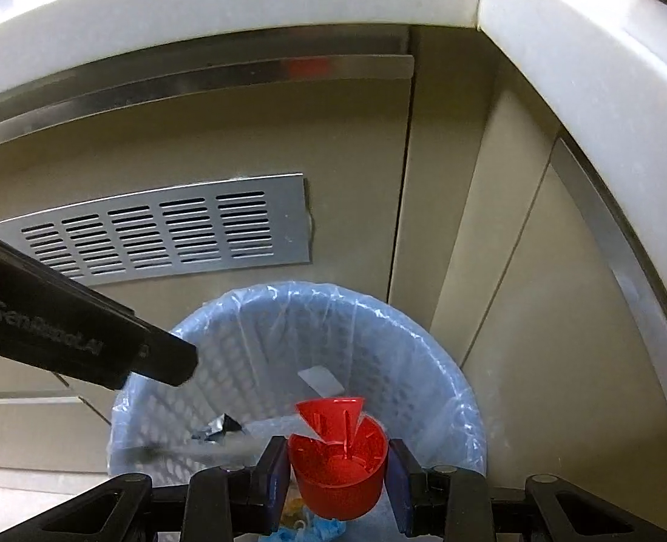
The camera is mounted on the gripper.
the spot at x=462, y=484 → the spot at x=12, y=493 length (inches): 42.6
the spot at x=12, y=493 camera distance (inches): 29.1
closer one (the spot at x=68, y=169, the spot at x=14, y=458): spot at x=68, y=169
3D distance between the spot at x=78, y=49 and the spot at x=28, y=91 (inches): 2.2
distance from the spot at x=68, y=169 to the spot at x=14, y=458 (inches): 28.6
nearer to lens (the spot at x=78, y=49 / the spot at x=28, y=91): spot at x=78, y=49
